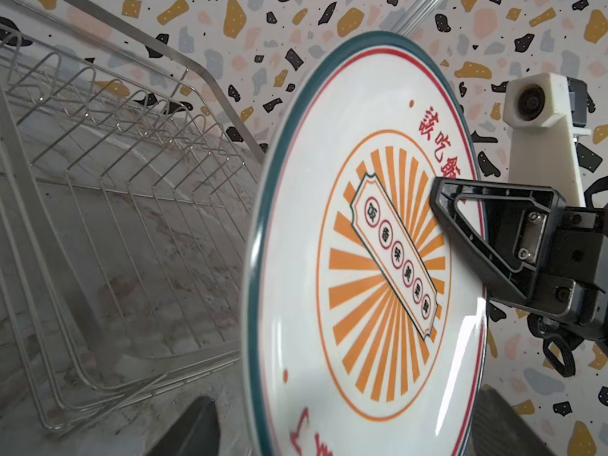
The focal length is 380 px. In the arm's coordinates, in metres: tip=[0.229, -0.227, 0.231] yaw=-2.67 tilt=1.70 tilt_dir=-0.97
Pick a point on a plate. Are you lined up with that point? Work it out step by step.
Plate: at (361, 301)
Where the gripper would land if it went straight down: (297, 455)
Offset right in the picture ≈ 0.002 m
Offset up in the picture ≈ 0.045 m
Picture right, in the arm's axes = (cos(yaw), sin(yaw)) = (cos(-2.67), sin(-2.67)) = (-0.891, -0.454)
Picture up, in the arm's axes = (-sin(yaw), cos(yaw)) = (0.454, -0.891)
Move = offset right · picture right + offset up · picture up = 0.002 · (-0.891, -0.454) + 0.045 · (0.454, -0.891) = (0.019, -0.041) m
New position = tip + move = (0.229, -0.227) + (0.019, -0.041) = (0.248, -0.268) m
Length of the move = √(0.019² + (-0.041)²) = 0.045 m
Lined up (within 0.02 m)? 0.045 ≥ 0.02, so no
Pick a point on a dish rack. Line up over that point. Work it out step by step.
Dish rack: at (140, 291)
Where the gripper would land if it went straight down: (297, 455)
Offset right in the picture ≈ -0.064 m
Offset up in the picture ≈ 0.238 m
Picture right, in the arm's axes = (cos(yaw), sin(yaw)) = (cos(-2.67), sin(-2.67)) = (-0.891, -0.454)
Picture up, in the arm's axes = (-sin(yaw), cos(yaw)) = (0.454, -0.891)
Move = offset right · picture right + offset up · picture up = -0.064 · (-0.891, -0.454) + 0.238 · (0.454, -0.891) = (0.165, -0.183) m
New position = tip + move = (0.229, -0.227) + (0.165, -0.183) = (0.394, -0.410) m
Length of the move = √(0.165² + (-0.183)²) = 0.246 m
Lined up before moving (within 0.02 m)? 0.246 ≥ 0.02, so no
